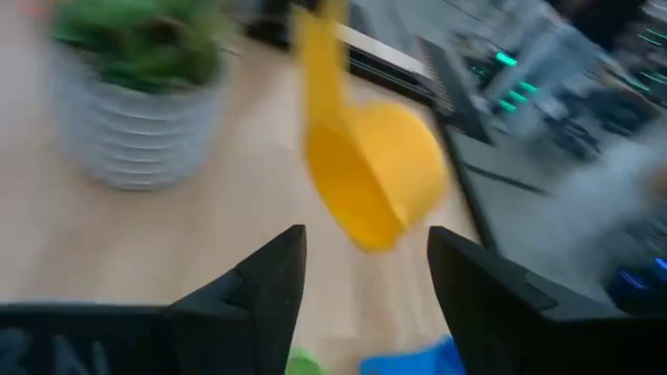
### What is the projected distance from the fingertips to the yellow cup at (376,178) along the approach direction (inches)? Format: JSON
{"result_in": 2.2}

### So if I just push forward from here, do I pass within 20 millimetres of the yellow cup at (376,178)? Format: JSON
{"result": true}

